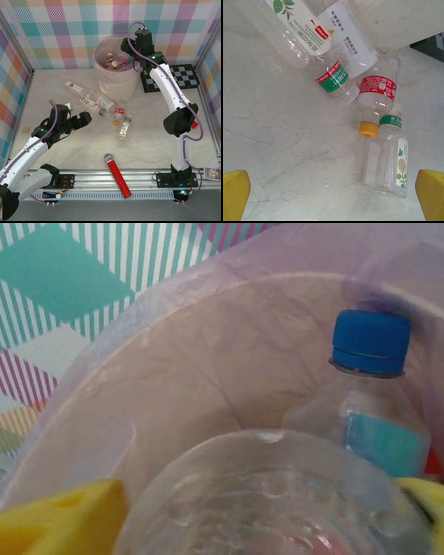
Prompt: Is the bin at <182, 365> less than 0.3 meters away from the gripper tips or not?
Response: yes

